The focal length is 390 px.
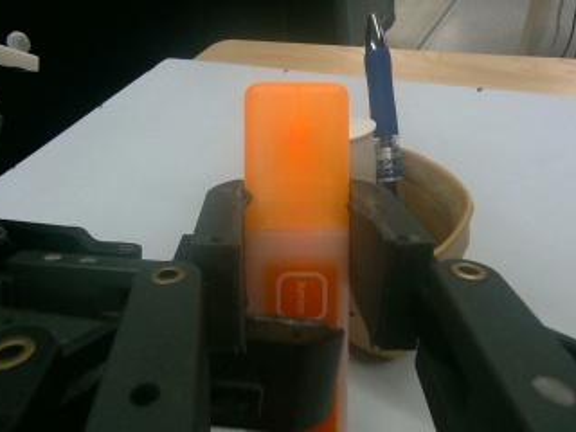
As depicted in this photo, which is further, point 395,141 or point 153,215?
point 153,215

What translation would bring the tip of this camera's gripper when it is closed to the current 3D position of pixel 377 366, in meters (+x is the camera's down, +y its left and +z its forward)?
(0.068, -0.041, 0.083)

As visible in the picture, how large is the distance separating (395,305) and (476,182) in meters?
0.22

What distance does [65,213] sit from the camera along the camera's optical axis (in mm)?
332

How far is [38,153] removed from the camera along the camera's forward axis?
0.42 m

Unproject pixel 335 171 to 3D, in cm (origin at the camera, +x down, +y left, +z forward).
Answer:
(-1.0, -1.1, 9.2)

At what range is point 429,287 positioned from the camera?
7.4cm

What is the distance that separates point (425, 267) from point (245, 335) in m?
0.04

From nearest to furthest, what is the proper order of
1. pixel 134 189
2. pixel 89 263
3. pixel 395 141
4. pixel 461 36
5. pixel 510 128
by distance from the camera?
pixel 89 263
pixel 395 141
pixel 510 128
pixel 134 189
pixel 461 36

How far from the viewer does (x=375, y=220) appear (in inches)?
3.14

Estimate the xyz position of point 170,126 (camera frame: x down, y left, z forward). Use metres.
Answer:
(-0.093, 0.123, 0.403)

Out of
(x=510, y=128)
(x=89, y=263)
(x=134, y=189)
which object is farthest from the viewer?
(x=134, y=189)

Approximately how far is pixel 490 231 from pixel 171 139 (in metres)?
0.29

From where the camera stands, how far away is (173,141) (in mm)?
382

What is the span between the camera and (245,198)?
8.8 centimetres

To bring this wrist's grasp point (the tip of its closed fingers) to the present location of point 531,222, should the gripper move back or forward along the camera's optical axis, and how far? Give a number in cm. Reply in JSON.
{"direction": "forward", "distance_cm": 12.6}

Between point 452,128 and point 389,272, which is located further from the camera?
point 452,128

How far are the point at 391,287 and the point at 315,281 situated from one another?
20 mm

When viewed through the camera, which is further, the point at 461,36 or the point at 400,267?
the point at 461,36

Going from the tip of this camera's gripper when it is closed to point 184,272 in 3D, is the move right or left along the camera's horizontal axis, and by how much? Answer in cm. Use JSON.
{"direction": "left", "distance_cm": 2.1}

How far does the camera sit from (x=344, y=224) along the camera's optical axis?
3.61 inches

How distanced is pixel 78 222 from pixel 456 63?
400 mm

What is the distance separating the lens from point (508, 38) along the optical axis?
1736mm

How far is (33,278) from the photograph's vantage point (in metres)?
0.10

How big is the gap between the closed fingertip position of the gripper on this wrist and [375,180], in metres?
0.08

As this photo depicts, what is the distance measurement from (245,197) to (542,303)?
18.6 centimetres

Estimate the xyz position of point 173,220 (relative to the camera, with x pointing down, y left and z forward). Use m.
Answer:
(0.004, 0.089, 0.300)
